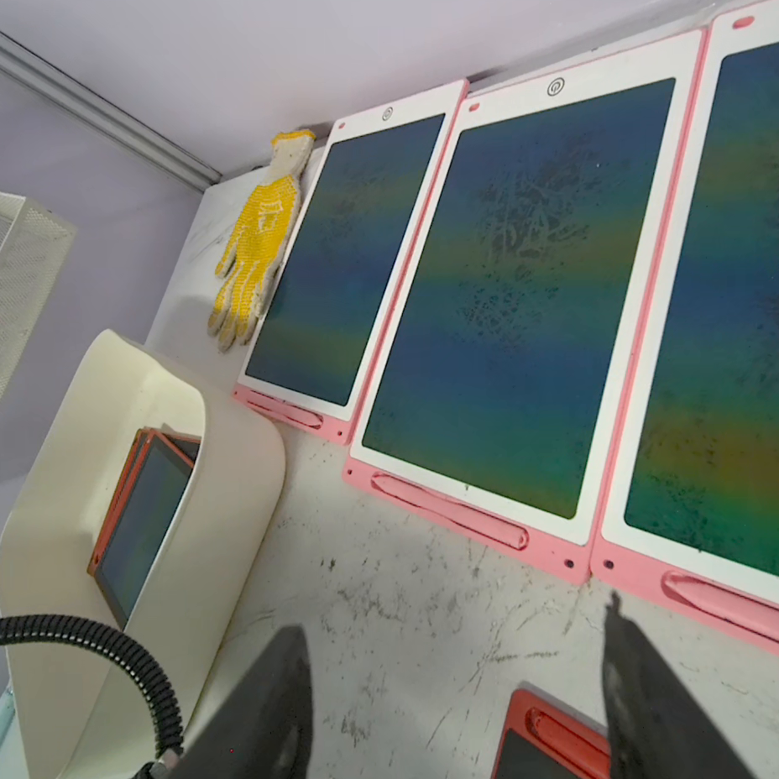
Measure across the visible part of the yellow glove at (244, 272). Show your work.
True span ≈ 23.7 cm
Opposite edges: (220, 349), (290, 133)
Span in the image = √((290 - 220)² + (349 - 133)²) = 227 px
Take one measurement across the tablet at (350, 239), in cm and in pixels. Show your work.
True span ≈ 28.6 cm
Opposite edges: (288, 422), (398, 99)
Span in the image = √((398 - 288)² + (422 - 99)²) = 341 px
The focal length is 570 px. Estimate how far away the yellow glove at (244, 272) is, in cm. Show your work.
Distance = focal length × true span / span in the image = 570 × 23.7 / 227 = 59.5 cm
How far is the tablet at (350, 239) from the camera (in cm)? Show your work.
Distance = focal length × true span / span in the image = 570 × 28.6 / 341 = 47.8 cm
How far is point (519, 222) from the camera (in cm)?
36.1
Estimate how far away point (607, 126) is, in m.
0.34
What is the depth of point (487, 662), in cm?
27.4
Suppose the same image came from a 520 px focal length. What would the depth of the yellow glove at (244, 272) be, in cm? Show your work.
Distance = focal length × true span / span in the image = 520 × 23.7 / 227 = 54.3 cm
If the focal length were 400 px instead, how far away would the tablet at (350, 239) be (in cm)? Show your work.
Distance = focal length × true span / span in the image = 400 × 28.6 / 341 = 33.5 cm
